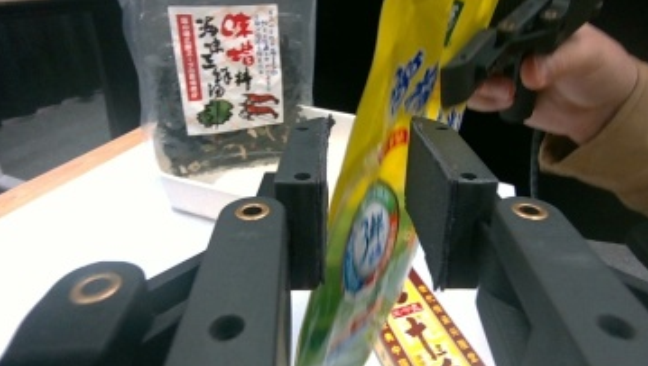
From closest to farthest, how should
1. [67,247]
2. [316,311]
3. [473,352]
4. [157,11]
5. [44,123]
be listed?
[316,311], [473,352], [157,11], [67,247], [44,123]

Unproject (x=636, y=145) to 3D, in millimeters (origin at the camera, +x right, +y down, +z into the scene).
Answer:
(228, -28, 272)

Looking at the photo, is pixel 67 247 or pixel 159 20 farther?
pixel 67 247

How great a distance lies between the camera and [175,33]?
0.344m

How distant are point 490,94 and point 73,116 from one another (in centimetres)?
248.9

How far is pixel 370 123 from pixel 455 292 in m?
0.280

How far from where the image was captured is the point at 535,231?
0.212 feet

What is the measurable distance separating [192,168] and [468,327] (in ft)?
0.993

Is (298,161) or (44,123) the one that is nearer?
(298,161)

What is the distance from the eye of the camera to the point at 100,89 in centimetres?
244.5

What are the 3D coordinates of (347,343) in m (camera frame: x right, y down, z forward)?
(0.010, 0.064, 0.157)

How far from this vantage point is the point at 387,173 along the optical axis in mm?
138

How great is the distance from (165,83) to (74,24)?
2.339m

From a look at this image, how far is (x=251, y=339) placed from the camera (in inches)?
2.06

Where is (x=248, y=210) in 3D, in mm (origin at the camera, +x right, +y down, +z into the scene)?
(-15, 5, 81)

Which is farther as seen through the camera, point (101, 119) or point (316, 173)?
point (101, 119)

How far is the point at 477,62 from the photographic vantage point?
0.556ft

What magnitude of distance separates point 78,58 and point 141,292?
2697 millimetres

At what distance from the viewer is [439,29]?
0.454 ft

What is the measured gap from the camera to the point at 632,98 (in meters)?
0.256

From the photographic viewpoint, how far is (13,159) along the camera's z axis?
1.758m

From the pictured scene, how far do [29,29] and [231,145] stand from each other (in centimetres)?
223.0

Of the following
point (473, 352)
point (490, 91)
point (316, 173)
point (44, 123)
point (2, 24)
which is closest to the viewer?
point (316, 173)
